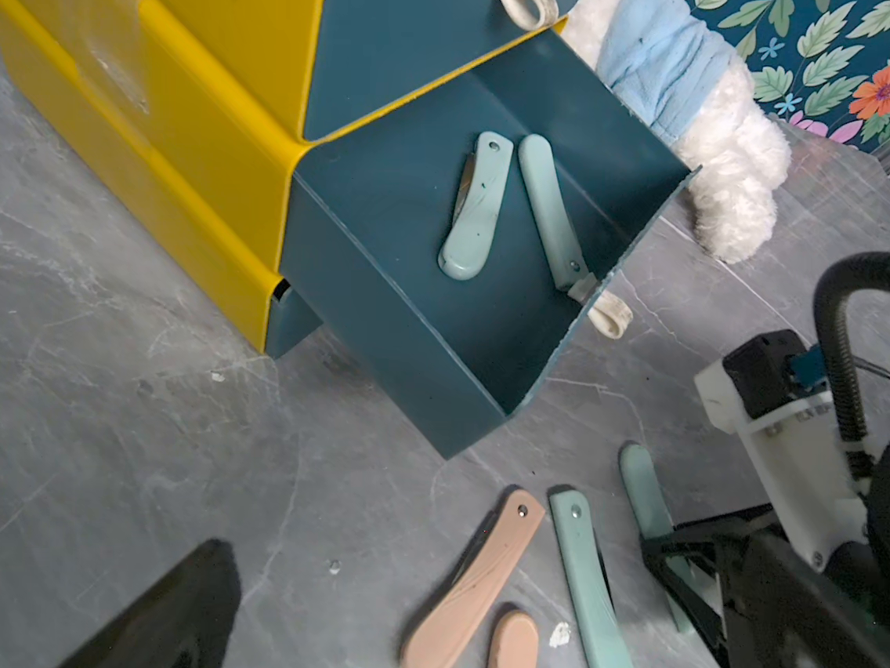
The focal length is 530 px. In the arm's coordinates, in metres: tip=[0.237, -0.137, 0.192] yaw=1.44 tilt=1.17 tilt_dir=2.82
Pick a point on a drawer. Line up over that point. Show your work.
Drawer: pixel (534, 89)
Going straight down, the gripper lands at: (325, 644)
Error right in the image: about 0.050 m
Error up in the image: about 0.248 m
Image right, in the arm's axes = (cos(yaw), sin(yaw)) = (cos(1.44), sin(1.44)) = (0.130, 0.991)
Image up, in the arm's axes = (-sin(yaw), cos(yaw)) = (-0.991, 0.130)
Move = error right * image right + error up * image up = 0.050 * (0.130, 0.991) + 0.248 * (-0.991, 0.130) = (-0.239, 0.082) m
New position = tip + move = (0.237, -0.137) + (-0.239, 0.082) = (-0.002, -0.055) m
Distance to move = sqrt((-0.239)^2 + 0.082^2) = 0.253 m
Lined up to begin with (within 0.02 m)? 0.253 >= 0.02, so no
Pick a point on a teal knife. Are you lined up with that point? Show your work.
Teal knife: pixel (607, 654)
Going straight down, the gripper lands at: (325, 644)
Error right in the image: about 0.139 m
Error up in the image: about -0.001 m
Image right, in the arm's axes = (cos(yaw), sin(yaw)) = (cos(1.44), sin(1.44)) = (0.130, 0.991)
Image up, in the arm's axes = (-sin(yaw), cos(yaw)) = (-0.991, 0.130)
Move = error right * image right + error up * image up = 0.139 * (0.130, 0.991) + (-0.001) * (-0.991, 0.130) = (0.019, 0.138) m
New position = tip + move = (0.237, -0.137) + (0.019, 0.138) = (0.256, 0.001) m
Distance to move = sqrt(0.019^2 + 0.138^2) = 0.139 m
Lined up (within 0.02 m)? 0.139 >= 0.02, so no
